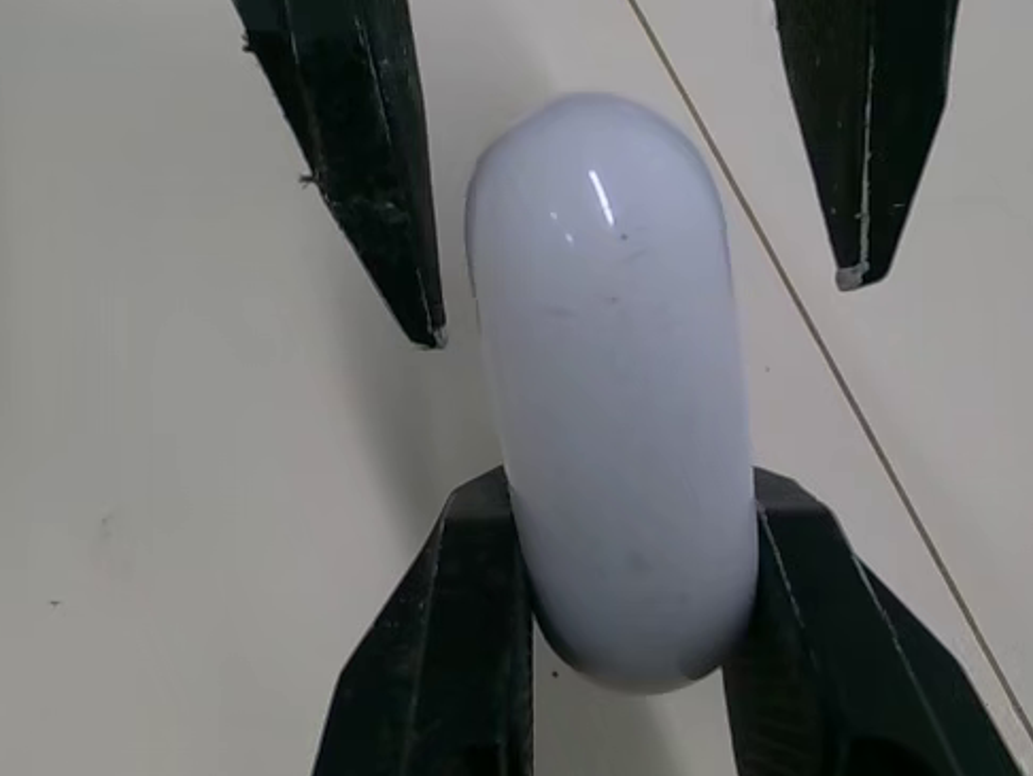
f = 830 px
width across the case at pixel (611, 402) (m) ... 0.021
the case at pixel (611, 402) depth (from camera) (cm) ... 6.5
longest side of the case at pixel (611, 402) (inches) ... 2.1
